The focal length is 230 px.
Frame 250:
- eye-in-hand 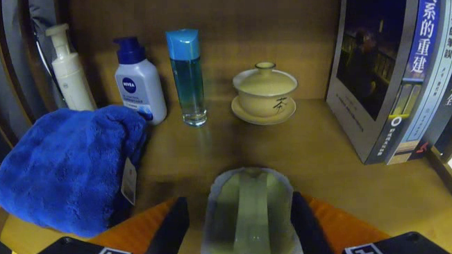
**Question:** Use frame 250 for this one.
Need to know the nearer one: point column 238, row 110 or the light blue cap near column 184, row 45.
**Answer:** the light blue cap near column 184, row 45

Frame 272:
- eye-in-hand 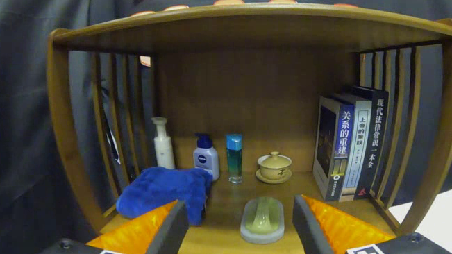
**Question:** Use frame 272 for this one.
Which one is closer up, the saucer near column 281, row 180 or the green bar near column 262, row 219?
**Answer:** the green bar

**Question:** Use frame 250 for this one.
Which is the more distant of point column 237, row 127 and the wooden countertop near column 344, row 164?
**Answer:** point column 237, row 127

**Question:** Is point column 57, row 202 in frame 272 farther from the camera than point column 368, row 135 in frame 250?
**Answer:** yes

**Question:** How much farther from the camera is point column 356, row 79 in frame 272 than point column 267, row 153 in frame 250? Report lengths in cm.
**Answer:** 26.2 cm

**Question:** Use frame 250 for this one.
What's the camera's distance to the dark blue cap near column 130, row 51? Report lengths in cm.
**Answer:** 25.5 cm

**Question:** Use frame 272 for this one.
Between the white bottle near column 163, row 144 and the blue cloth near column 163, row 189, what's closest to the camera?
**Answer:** the blue cloth

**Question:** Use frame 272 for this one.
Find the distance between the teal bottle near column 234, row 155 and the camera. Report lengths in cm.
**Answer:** 55.0 cm

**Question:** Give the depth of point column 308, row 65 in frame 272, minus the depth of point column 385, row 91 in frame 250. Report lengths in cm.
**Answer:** 35.9 cm

